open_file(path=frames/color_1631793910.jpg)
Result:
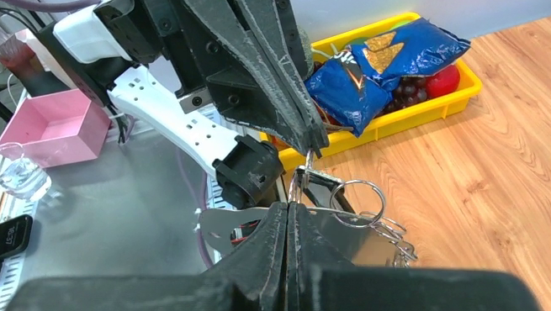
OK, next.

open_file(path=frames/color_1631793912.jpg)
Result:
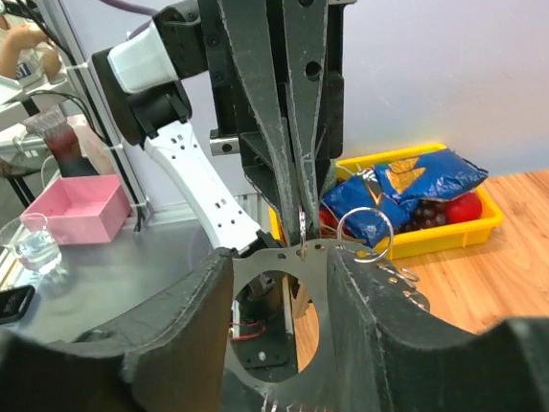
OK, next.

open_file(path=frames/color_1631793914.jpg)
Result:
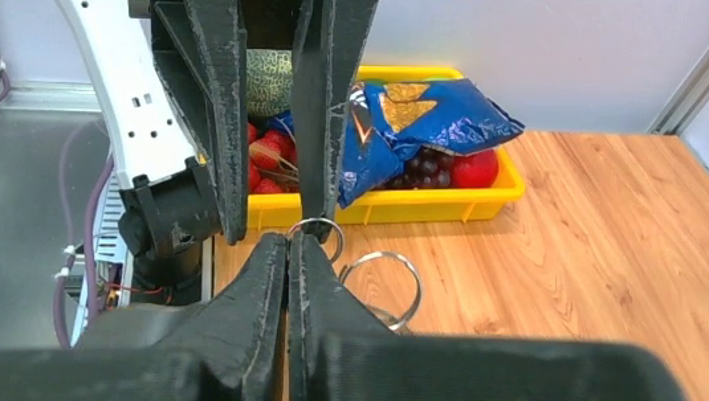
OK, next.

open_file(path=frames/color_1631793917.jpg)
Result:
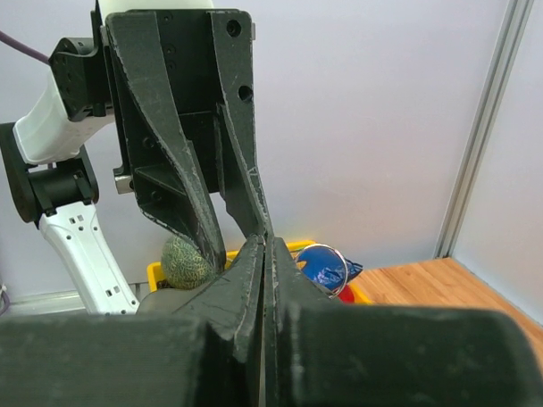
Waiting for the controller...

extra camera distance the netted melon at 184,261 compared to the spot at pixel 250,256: 53.2 cm.
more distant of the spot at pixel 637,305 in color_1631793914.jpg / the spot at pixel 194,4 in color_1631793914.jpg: The spot at pixel 637,305 in color_1631793914.jpg.
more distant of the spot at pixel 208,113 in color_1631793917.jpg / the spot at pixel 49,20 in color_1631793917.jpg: The spot at pixel 49,20 in color_1631793917.jpg.
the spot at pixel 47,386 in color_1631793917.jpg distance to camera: 3.0 cm.
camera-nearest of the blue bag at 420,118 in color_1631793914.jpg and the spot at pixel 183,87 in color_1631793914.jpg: The spot at pixel 183,87 in color_1631793914.jpg.
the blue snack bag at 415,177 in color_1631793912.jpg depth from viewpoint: 68.2 cm.
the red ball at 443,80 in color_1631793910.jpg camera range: 58.9 cm.
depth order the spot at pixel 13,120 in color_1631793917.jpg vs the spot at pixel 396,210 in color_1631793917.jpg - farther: The spot at pixel 396,210 in color_1631793917.jpg.
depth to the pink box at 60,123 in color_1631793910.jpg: 82.4 cm.
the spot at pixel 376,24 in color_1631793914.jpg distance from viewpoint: 75.9 cm.
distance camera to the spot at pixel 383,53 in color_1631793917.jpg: 74.0 cm.
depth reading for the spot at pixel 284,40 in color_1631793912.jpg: 19.2 cm.
